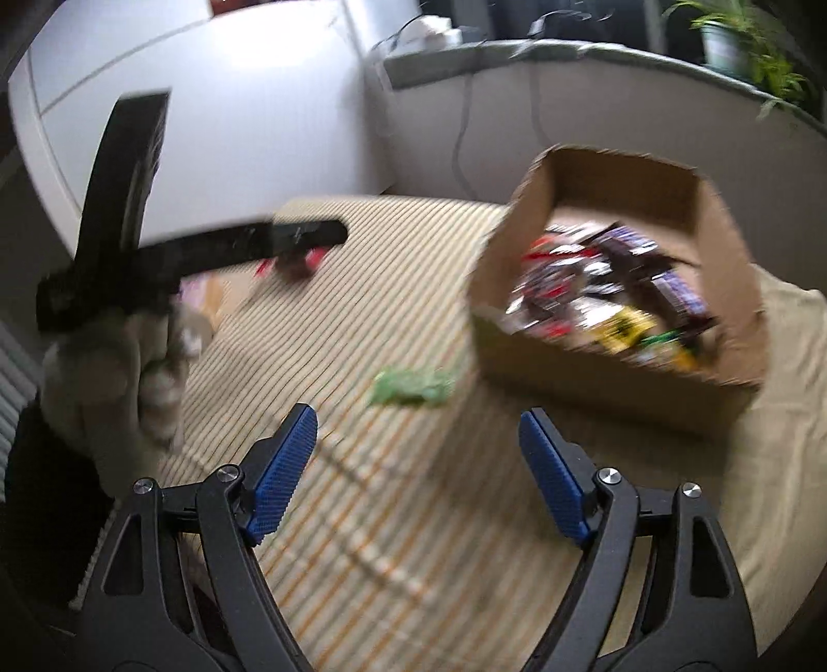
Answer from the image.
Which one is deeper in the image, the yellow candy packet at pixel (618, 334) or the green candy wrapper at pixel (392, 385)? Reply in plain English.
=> Checking the green candy wrapper at pixel (392, 385) against the yellow candy packet at pixel (618, 334), the farther from the camera turns out to be the green candy wrapper.
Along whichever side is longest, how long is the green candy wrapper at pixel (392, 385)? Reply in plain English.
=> Taking its longest dimension, the green candy wrapper at pixel (392, 385) measures about 52 mm.
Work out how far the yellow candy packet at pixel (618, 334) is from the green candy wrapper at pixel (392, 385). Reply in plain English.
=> The green candy wrapper at pixel (392, 385) lies at a distance from the yellow candy packet at pixel (618, 334) of about 146 mm.
